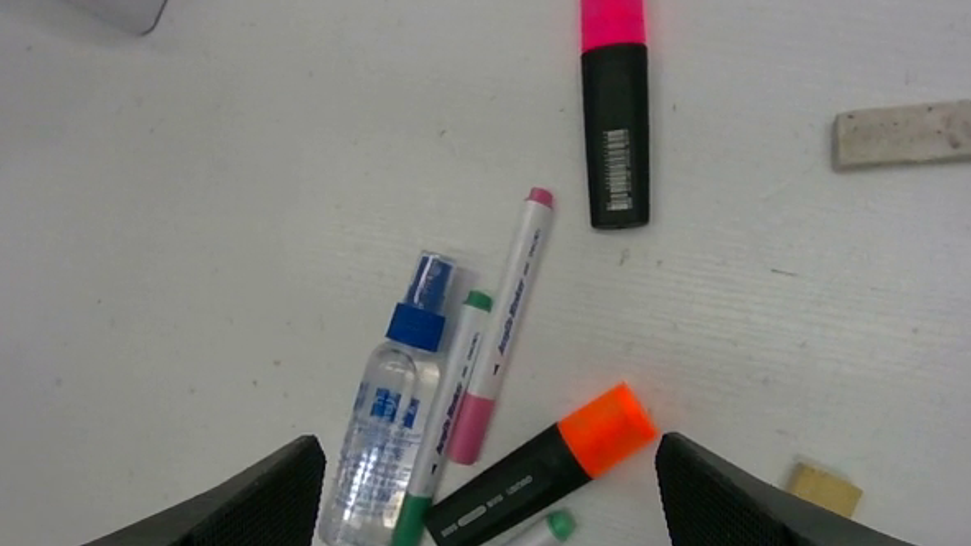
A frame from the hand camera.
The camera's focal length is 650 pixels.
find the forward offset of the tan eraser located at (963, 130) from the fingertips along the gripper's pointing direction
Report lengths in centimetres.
13.0 centimetres
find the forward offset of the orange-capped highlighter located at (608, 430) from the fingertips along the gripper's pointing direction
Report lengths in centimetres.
5.9 centimetres
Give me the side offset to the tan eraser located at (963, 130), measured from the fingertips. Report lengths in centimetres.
17.1 centimetres right
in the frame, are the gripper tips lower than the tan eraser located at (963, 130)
yes
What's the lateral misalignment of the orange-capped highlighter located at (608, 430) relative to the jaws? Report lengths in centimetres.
4.5 centimetres right
